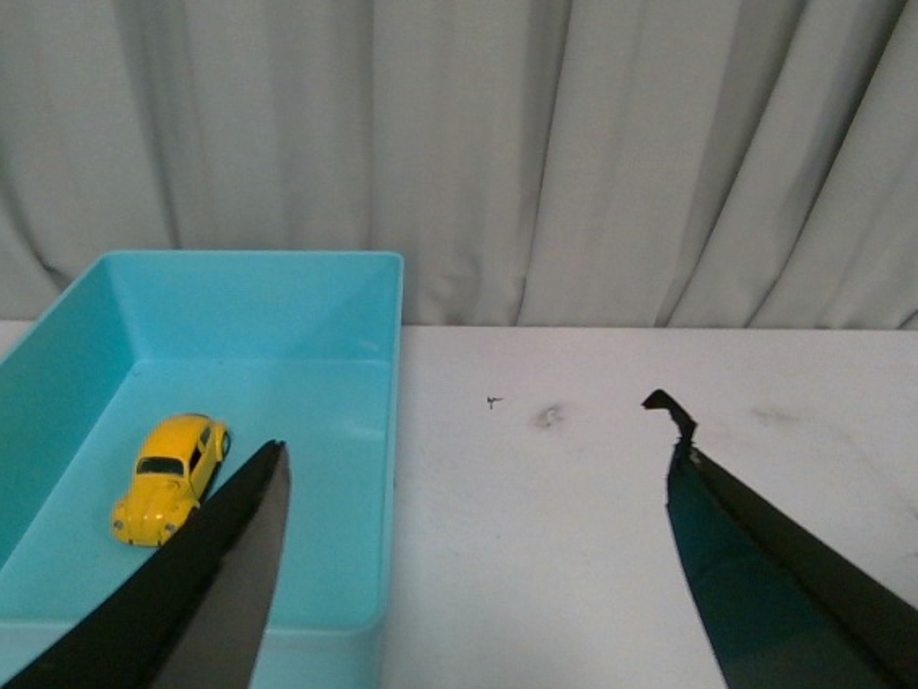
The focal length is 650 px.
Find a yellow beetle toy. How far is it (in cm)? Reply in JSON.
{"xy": [169, 476], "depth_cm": 38.5}
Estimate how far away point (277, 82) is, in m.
0.471
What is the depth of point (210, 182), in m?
0.518
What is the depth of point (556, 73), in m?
0.482
